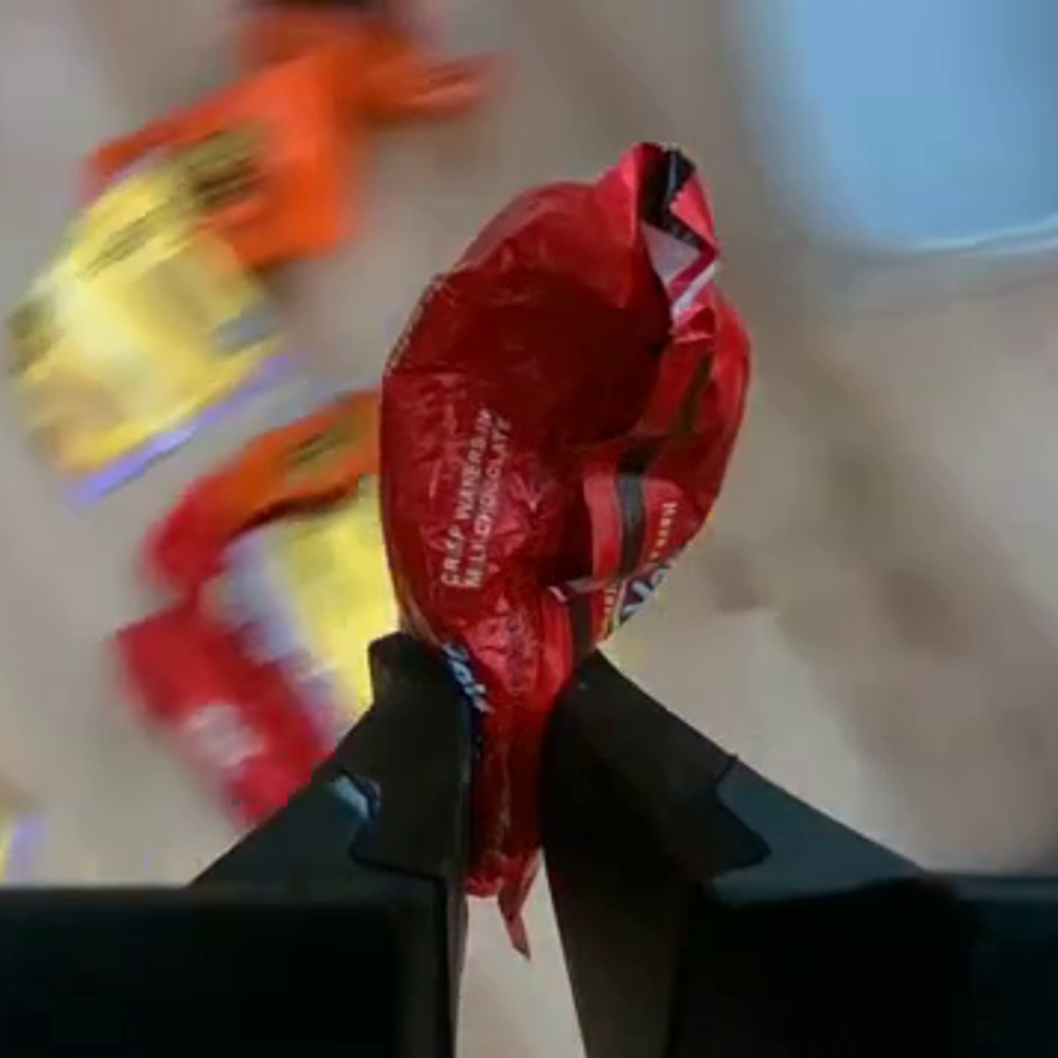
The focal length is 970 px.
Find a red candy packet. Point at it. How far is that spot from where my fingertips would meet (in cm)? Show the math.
Where the fingertips would meet: at (518, 694), depth ≈ 10.9 cm
Red candy packet: at (570, 366), depth ≈ 8.4 cm
Ahead = object depth - fingertip depth = 8.4 - 10.9 = -2.5 cm
Right of the fingertips ≈ 0.2 cm
Down from the fingertips ≈ -3.3 cm
Distance = √(ahead² + right² + down²) = √((-2.5)² + 0.2² + (-3.3)²) = 4.1 cm
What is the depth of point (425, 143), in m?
0.281
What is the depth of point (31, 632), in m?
0.298
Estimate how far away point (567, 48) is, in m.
0.275
